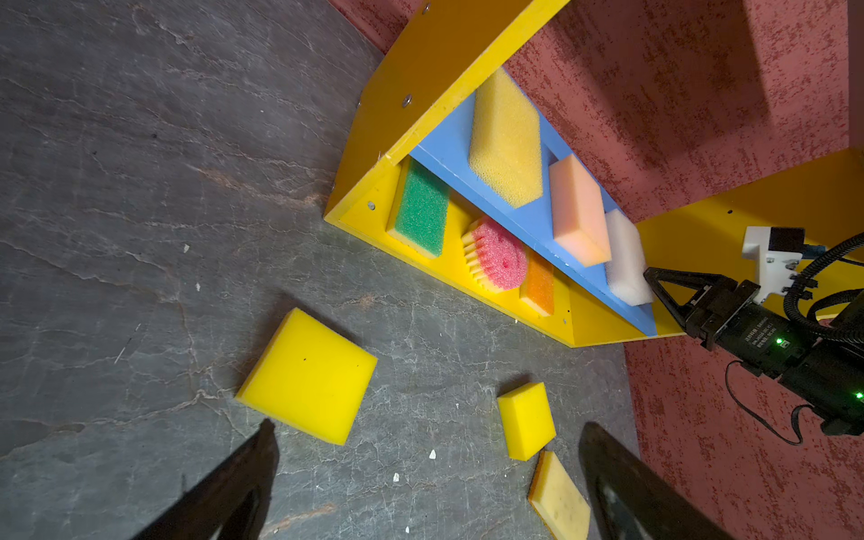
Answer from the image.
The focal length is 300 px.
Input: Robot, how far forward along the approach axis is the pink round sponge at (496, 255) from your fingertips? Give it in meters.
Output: 0.313 m
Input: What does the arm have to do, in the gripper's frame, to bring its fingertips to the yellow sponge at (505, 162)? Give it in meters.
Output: right: 0.066 m; up: 0.049 m; forward: 0.194 m
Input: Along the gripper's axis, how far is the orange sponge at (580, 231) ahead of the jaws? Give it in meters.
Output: 0.229 m
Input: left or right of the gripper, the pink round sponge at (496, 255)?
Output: right
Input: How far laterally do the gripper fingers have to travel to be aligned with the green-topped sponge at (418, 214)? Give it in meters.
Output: left: 0.007 m
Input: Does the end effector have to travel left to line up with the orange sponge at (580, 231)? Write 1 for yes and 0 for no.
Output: 0
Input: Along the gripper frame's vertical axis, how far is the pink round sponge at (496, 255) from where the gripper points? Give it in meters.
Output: down: 0.083 m
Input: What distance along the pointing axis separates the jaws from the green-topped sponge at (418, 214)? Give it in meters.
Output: 0.289 m
